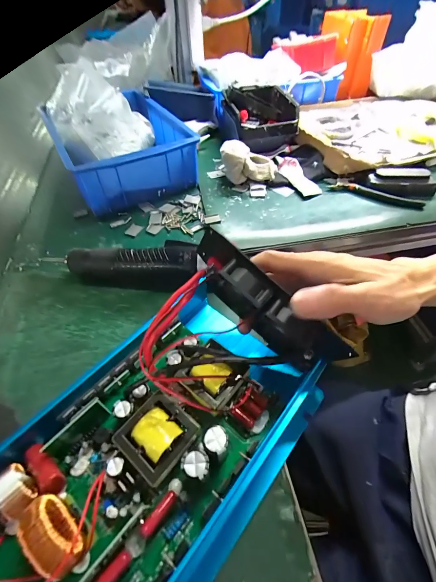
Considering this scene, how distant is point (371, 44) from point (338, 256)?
66.5 centimetres

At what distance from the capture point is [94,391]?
22.3 centimetres

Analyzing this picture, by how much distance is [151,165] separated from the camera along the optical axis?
40.6cm

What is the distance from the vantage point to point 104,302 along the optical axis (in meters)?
0.33

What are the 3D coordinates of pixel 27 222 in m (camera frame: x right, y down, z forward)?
(-0.366, -0.131, 0.529)

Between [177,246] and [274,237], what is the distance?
0.17m

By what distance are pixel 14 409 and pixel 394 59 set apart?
915 mm

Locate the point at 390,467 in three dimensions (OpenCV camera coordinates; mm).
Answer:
(208, 212, 333)

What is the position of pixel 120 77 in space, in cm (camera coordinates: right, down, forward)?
(-20.2, -44.0, 57.0)

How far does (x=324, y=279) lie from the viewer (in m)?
0.21

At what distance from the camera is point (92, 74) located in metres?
0.48

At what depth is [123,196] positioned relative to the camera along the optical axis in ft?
1.38

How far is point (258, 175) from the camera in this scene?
470mm

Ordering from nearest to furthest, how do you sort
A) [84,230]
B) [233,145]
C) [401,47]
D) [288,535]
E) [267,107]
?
[288,535]
[84,230]
[233,145]
[267,107]
[401,47]

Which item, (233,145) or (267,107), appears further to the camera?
(267,107)

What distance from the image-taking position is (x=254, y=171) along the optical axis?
46.3 cm

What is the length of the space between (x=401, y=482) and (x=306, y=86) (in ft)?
2.30

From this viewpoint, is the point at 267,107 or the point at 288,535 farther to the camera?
the point at 267,107

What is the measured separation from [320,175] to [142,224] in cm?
31.3

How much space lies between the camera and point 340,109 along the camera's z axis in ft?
1.99

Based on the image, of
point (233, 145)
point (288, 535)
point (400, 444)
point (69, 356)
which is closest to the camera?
point (288, 535)

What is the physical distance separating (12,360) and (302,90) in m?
0.70

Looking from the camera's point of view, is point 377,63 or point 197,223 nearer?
point 197,223
